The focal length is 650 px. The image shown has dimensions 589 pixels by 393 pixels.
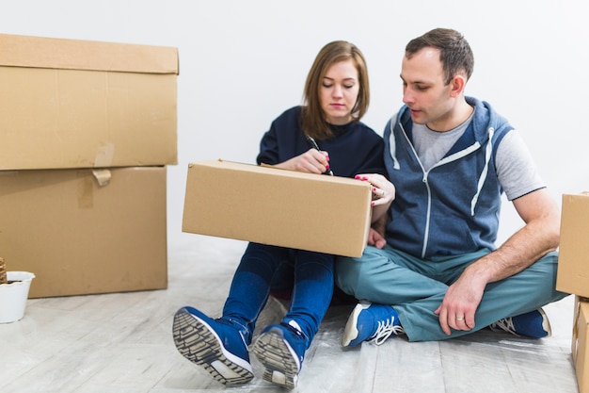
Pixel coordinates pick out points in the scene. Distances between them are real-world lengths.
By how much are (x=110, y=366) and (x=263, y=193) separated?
1.44 feet

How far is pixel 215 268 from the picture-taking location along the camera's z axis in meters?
2.06

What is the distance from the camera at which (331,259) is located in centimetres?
145

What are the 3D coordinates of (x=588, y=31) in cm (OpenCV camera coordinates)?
(92, -52, 204)

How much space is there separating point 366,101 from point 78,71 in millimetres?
713

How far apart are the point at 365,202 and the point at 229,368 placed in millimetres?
398

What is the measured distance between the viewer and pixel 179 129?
227 cm

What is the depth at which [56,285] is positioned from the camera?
1.67 meters

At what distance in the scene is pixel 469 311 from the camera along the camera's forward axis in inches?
52.7

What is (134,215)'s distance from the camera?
1697mm

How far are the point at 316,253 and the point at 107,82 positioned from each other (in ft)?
2.19

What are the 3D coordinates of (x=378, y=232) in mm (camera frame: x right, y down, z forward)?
(209, 89, 1612)

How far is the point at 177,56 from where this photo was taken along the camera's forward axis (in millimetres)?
1654

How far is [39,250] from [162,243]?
30 cm

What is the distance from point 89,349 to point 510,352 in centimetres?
87

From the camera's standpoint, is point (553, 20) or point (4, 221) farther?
point (553, 20)

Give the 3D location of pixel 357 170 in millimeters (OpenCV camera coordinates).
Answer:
(157, -66, 1629)

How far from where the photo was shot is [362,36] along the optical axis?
83.6 inches

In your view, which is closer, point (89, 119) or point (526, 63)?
point (89, 119)

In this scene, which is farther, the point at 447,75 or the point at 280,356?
the point at 447,75

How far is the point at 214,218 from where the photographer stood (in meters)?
1.29

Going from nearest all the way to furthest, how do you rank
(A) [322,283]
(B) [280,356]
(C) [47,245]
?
(B) [280,356], (A) [322,283], (C) [47,245]

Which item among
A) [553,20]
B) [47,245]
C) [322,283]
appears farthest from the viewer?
[553,20]
